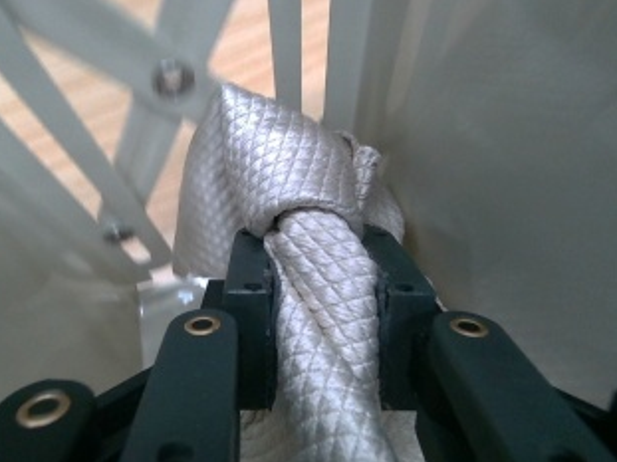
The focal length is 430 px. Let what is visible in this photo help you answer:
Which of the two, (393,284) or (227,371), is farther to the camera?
(393,284)

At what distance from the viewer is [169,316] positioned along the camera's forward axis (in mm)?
169

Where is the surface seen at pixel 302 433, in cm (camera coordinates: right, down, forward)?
(-0.1, 3.2, 6.8)

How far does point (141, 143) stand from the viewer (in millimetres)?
108

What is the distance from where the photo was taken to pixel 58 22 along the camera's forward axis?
0.074 meters

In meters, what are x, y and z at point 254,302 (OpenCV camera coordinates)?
(-0.009, 0.012, 0.075)

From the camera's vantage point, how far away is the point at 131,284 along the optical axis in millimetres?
171

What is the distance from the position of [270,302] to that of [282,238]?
0.048ft

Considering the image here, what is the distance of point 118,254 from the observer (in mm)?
148

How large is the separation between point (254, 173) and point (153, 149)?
0.037 meters

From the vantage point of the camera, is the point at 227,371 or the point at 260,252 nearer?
the point at 227,371

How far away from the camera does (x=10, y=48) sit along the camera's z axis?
7.3 centimetres

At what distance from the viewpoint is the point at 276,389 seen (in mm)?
77

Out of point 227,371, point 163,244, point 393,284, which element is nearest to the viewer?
point 227,371

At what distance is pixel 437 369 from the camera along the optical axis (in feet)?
0.223

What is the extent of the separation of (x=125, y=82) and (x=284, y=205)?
1.74 inches

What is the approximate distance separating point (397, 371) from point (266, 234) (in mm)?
37

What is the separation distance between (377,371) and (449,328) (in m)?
0.016

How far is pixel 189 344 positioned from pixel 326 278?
2.9 cm

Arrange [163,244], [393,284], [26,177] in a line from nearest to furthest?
[393,284]
[26,177]
[163,244]

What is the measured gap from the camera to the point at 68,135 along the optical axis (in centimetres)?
9.5

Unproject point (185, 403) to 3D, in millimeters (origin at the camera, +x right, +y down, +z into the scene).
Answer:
(-16, 22, 53)

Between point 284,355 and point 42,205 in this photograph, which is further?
point 42,205
